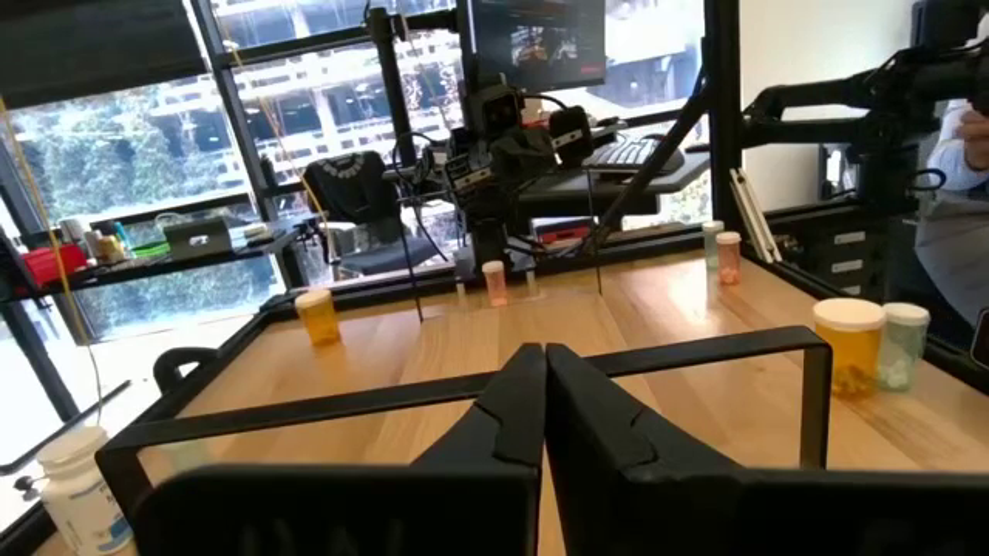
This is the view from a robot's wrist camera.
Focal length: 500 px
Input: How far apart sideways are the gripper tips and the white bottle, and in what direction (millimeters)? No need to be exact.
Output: Left by 300 mm.
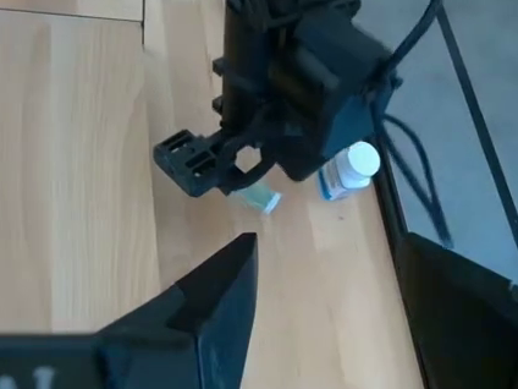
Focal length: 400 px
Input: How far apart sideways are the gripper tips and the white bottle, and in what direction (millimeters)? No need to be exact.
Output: Right by 55 mm.
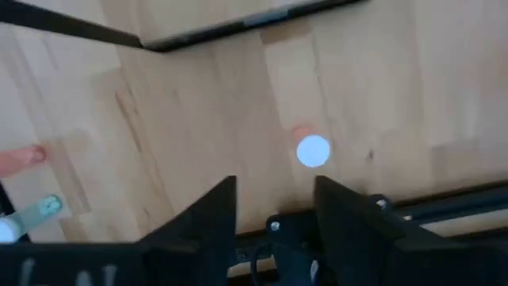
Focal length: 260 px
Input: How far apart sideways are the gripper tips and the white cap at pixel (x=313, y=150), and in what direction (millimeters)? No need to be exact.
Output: Right by 37 mm.
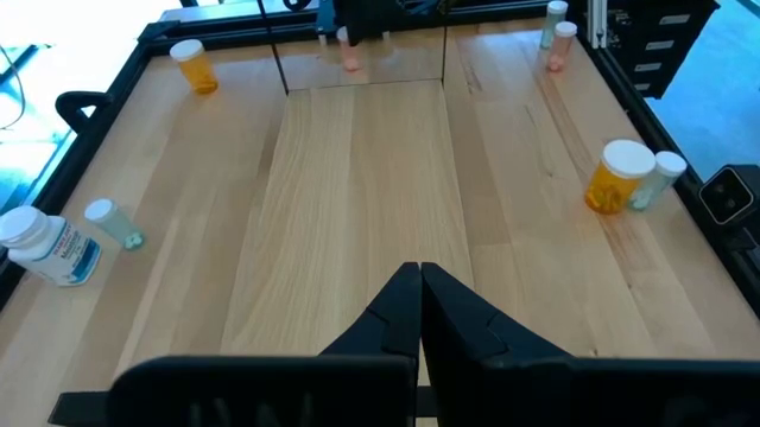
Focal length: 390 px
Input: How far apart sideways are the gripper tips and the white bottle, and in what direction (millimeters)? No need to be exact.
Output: Left by 328 mm.
